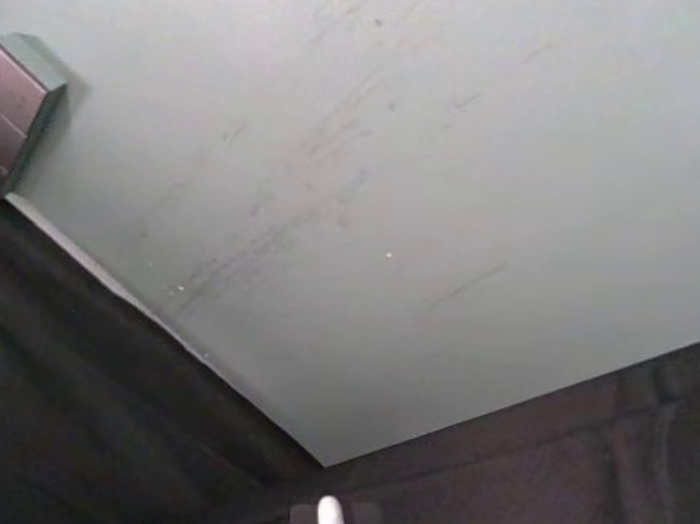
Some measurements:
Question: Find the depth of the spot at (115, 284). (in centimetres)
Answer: Looks like 96 centimetres.

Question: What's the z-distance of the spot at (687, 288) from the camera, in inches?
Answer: The depth is 27 inches.

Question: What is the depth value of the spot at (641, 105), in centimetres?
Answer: I'd estimate 59 centimetres.

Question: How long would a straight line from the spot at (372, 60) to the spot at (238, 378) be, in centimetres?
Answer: Best guess: 60 centimetres.

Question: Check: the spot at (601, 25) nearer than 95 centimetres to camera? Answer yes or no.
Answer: Yes.

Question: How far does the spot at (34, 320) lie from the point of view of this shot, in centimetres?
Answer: The camera is 90 centimetres from the spot at (34, 320).

